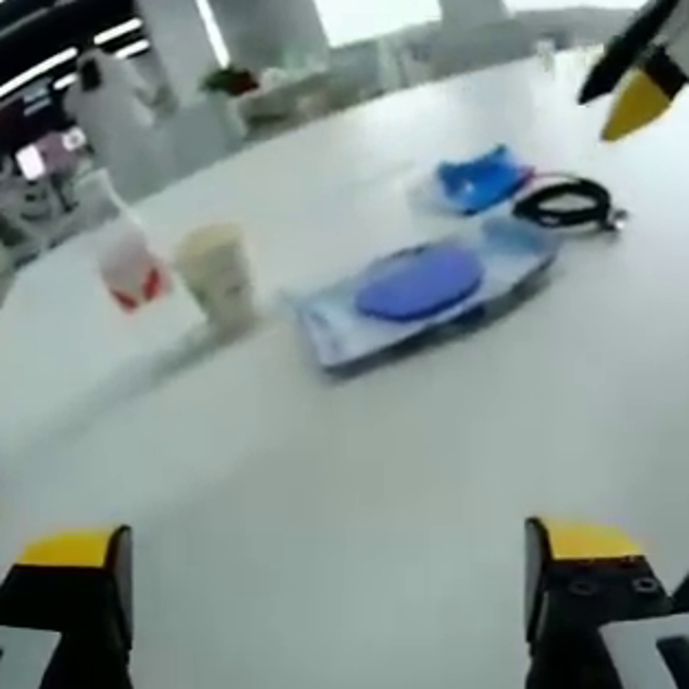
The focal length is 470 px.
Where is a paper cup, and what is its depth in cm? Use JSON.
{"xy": [209, 260], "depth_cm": 37.0}
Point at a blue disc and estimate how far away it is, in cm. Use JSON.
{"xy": [413, 284], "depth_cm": 36.2}
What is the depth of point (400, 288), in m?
0.363
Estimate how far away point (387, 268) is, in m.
0.401
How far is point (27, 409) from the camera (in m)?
0.424
